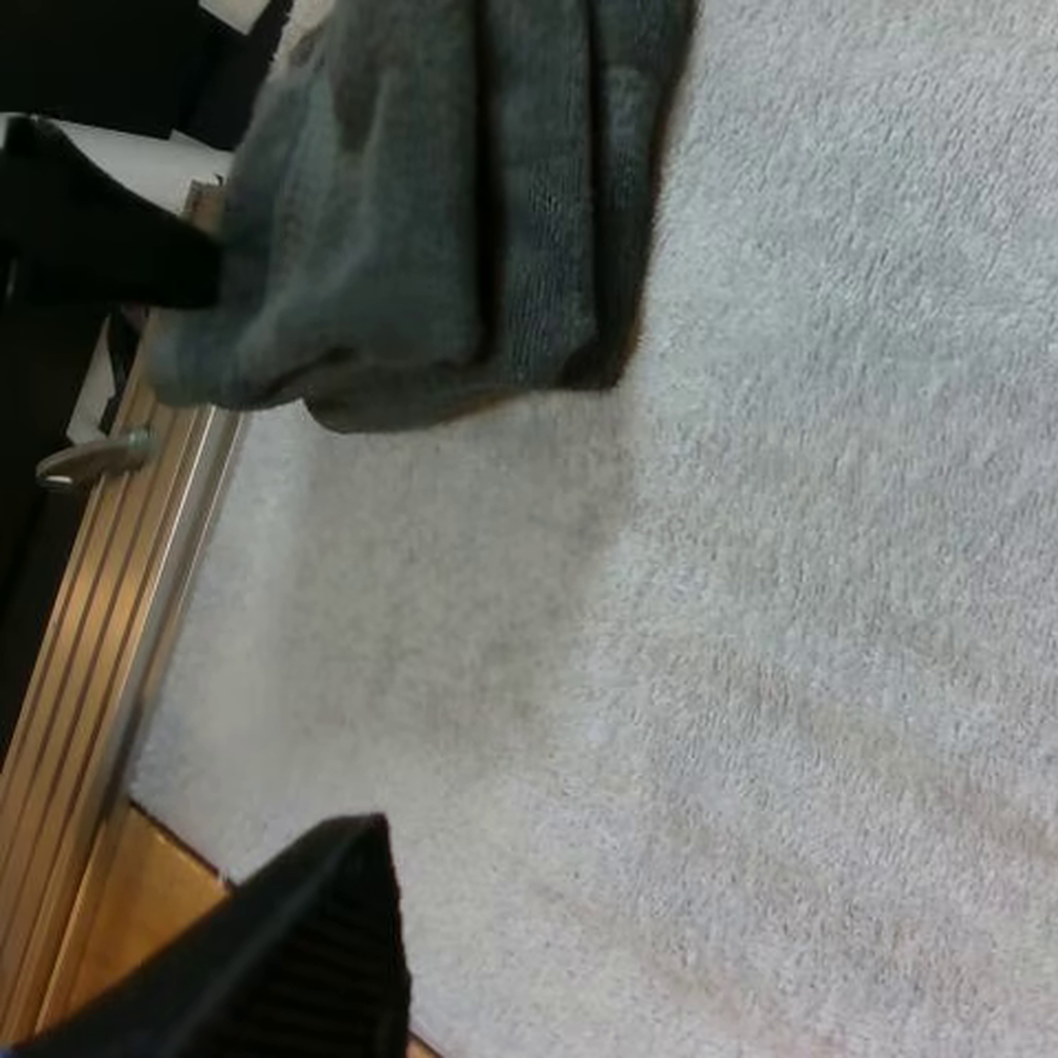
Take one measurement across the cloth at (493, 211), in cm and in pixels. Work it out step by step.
Physical size ≈ 14.5 cm
Edge pixels: (231, 169), (646, 237)
Size in the image = √((646 - 231)² + (237 - 169)²) = 421 px
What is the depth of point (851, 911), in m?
0.349
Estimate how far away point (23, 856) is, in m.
0.576
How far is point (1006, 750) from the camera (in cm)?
33.1
